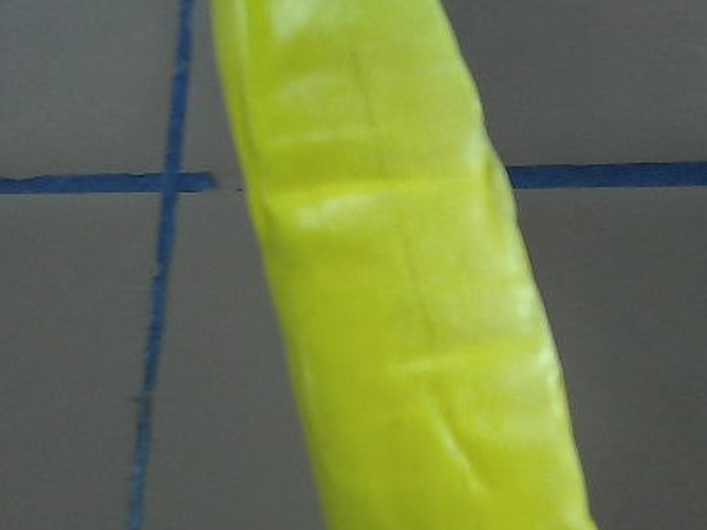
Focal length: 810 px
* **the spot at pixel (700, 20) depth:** 327 millimetres
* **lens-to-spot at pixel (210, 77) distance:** 418 millimetres
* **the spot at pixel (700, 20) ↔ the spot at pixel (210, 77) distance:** 234 millimetres
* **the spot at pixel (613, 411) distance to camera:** 315 millimetres
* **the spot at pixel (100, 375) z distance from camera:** 415 millimetres
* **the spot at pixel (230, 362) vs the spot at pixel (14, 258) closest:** the spot at pixel (230, 362)
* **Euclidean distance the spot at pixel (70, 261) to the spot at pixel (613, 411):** 283 millimetres
